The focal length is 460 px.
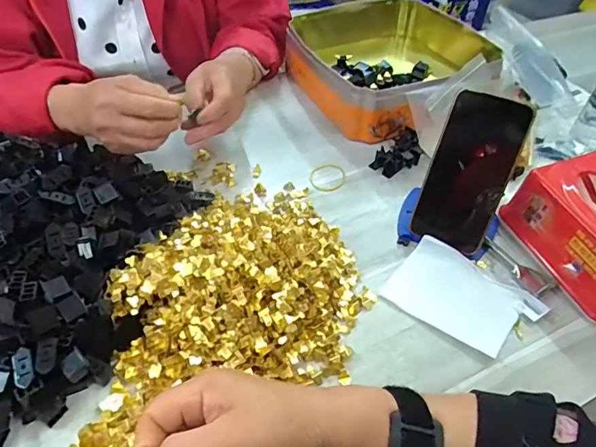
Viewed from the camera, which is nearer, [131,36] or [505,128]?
[505,128]

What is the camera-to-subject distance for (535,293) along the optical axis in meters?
0.450

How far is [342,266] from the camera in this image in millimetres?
462

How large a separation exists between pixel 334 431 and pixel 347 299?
0.167 metres

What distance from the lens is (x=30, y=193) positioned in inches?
16.96

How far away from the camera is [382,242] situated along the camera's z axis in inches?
19.56

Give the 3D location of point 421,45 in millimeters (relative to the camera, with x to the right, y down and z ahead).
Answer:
(212, -306, 793)

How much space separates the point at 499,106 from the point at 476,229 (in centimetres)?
12.3

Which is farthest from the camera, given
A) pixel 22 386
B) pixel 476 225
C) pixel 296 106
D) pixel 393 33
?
pixel 393 33

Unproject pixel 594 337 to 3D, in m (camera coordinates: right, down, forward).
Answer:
(0.266, 0.102, 0.412)

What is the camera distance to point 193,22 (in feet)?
2.258

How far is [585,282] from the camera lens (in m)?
0.445

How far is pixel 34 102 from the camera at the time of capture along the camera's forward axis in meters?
0.528

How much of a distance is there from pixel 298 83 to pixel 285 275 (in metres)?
0.404

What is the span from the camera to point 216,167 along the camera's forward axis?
568 mm

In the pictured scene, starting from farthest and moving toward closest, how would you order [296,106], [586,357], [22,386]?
1. [296,106]
2. [586,357]
3. [22,386]

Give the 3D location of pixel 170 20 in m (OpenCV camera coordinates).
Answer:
(-0.189, -0.302, 0.684)

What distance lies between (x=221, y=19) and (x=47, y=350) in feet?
1.862

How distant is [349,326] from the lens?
0.422 m

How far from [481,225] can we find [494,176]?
0.169ft

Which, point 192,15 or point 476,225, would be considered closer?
point 476,225

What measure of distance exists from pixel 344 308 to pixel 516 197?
227mm

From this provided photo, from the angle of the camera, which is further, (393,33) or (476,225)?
(393,33)
